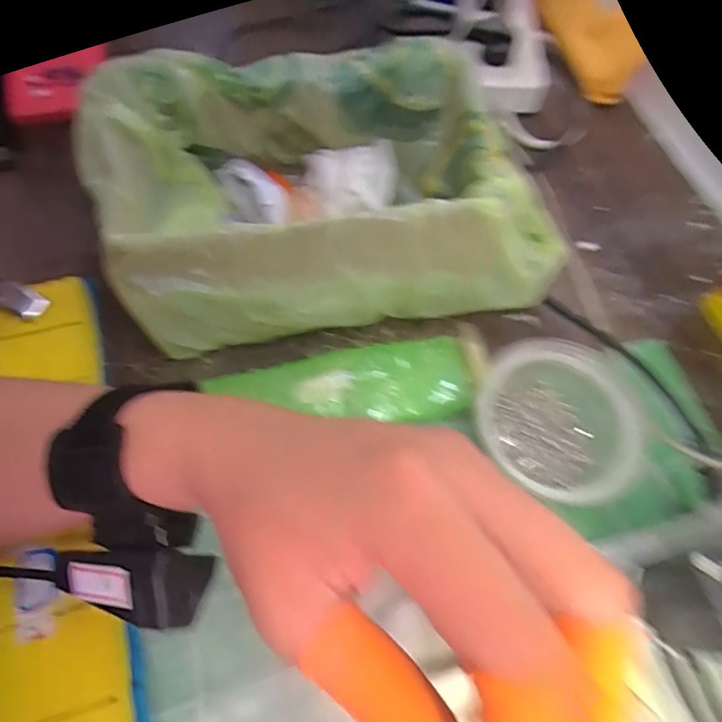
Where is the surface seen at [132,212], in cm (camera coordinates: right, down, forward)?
(-15.4, -10.0, 33.0)

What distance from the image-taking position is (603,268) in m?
0.41

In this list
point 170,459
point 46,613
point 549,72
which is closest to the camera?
point 170,459

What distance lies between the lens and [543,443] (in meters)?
0.31

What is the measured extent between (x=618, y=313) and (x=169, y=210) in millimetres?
349

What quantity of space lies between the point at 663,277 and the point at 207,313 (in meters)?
0.36

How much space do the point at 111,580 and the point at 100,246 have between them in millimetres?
173

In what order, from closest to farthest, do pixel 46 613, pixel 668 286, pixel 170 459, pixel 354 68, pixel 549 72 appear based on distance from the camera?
pixel 170 459 < pixel 46 613 < pixel 354 68 < pixel 668 286 < pixel 549 72

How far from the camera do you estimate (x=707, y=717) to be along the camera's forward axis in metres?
0.25

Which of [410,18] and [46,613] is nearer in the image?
[46,613]

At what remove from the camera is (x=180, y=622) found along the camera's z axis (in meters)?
0.20

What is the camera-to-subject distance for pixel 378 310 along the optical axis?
13.53 inches

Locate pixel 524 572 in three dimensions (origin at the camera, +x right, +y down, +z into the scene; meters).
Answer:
(0.039, 0.051, 0.117)

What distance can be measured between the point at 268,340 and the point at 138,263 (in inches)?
3.85

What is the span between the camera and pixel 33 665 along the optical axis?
0.24 m

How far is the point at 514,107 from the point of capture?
0.45 meters

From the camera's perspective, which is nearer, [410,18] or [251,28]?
[251,28]

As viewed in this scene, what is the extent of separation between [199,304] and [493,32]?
1.191 feet

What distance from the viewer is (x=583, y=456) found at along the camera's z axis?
311 mm

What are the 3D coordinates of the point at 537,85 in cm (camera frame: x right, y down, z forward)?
(16.9, -26.4, 47.0)

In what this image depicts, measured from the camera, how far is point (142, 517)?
20.3 cm

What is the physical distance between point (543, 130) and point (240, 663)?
0.49 meters

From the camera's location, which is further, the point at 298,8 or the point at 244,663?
the point at 298,8
